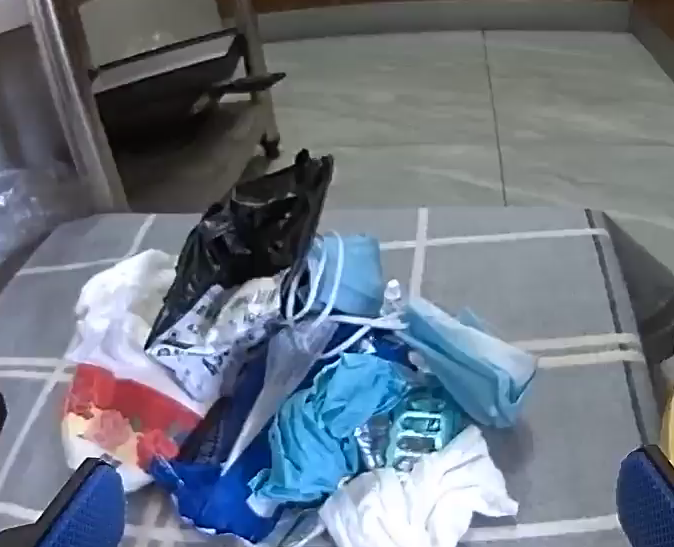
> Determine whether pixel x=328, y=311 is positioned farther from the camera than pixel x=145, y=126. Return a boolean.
False
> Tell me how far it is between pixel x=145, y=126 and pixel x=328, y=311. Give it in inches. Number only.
29.6
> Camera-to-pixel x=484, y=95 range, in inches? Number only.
49.7
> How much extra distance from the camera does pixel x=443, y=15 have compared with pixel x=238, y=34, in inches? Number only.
24.8
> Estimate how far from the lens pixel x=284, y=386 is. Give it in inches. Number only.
13.1
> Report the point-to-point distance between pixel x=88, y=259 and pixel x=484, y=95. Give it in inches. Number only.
38.9
